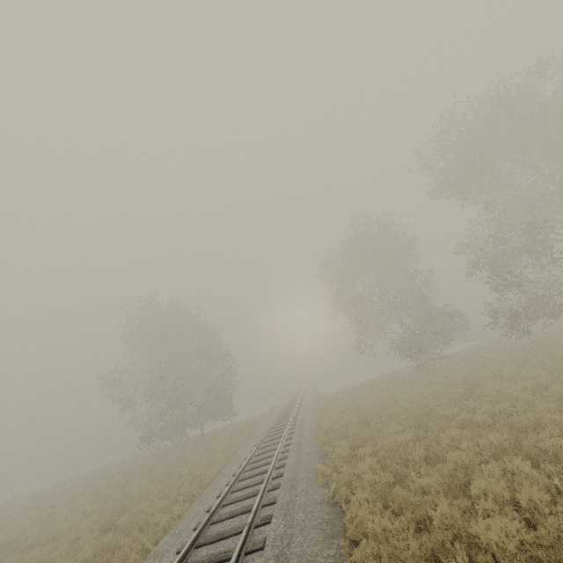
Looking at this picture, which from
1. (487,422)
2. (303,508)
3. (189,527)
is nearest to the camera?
(303,508)

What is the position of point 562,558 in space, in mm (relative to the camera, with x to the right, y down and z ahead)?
(4228, 4162, 4234)

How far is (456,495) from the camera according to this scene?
6633mm

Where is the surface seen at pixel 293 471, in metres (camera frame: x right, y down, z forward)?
(0.44, 7.06, 10.44)

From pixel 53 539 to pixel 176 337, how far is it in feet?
62.9

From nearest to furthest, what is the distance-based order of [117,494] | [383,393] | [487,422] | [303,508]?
1. [303,508]
2. [487,422]
3. [117,494]
4. [383,393]

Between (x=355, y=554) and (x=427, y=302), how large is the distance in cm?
2358

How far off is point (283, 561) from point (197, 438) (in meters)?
31.6

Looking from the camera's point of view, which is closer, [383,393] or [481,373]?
[481,373]

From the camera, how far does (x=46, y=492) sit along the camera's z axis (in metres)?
29.9

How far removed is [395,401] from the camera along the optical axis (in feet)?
56.0

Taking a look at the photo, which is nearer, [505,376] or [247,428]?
[505,376]

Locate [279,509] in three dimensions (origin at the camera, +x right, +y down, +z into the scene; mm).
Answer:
(-60, 6221, 7672)

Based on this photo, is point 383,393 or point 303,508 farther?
point 383,393

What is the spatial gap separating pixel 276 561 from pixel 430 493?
3.66 meters

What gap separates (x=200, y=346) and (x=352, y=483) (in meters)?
26.2

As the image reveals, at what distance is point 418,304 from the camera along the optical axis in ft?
84.9

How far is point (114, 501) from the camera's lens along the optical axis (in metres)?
15.6

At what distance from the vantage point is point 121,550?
876 centimetres

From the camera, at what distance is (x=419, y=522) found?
6.06 meters

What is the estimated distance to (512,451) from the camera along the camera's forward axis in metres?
7.33

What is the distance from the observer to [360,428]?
1437cm

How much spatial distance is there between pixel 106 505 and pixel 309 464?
13.7 metres
